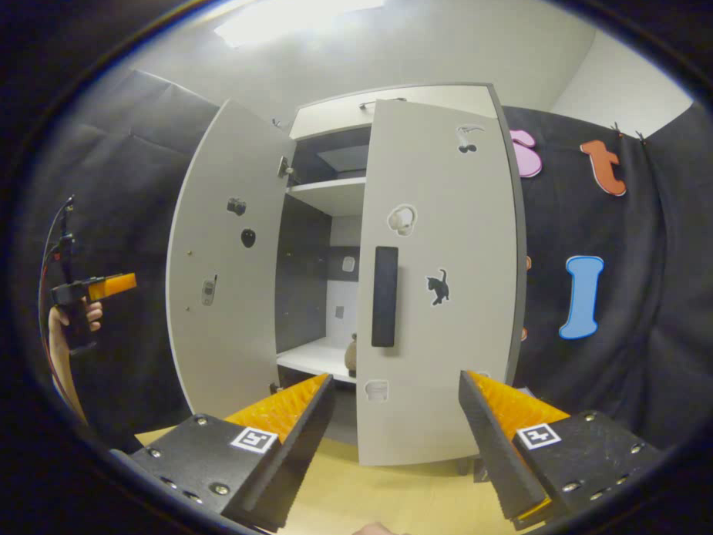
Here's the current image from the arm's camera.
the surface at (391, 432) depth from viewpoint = 31.6 cm
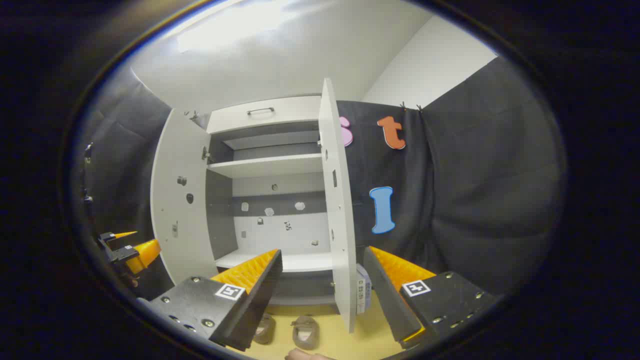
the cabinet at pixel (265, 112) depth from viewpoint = 58.9 cm
